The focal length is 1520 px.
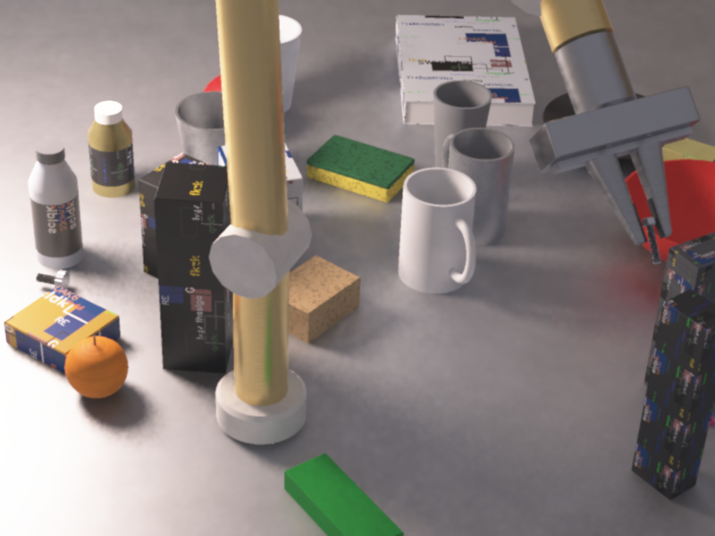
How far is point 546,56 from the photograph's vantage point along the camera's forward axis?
207.1cm

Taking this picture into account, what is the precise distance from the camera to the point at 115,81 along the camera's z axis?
1.972 meters

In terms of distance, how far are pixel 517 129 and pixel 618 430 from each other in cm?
56.5

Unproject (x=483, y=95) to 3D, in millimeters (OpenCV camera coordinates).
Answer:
(146, -200, 1759)

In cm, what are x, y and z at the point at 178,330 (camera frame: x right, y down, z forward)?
(-17.4, 6.1, 147.3)

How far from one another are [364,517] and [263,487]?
11.0cm

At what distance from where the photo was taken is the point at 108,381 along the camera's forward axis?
1.436 m

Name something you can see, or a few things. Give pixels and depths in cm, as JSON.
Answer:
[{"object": "box", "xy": [320, 297], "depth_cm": 154.3}, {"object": "sponge", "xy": [359, 168], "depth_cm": 177.5}]

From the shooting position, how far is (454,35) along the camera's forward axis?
2.040 m

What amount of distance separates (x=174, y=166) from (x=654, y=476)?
1.734 feet

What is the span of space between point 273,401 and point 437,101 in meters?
0.477

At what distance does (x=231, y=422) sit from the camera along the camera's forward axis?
1410 mm

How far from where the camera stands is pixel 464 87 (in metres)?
1.770

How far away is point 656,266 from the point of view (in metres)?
1.677

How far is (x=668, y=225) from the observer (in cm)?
116.6

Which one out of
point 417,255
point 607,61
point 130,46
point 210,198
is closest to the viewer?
point 607,61

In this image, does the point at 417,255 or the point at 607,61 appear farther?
the point at 417,255

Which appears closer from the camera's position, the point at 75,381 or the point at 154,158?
the point at 75,381
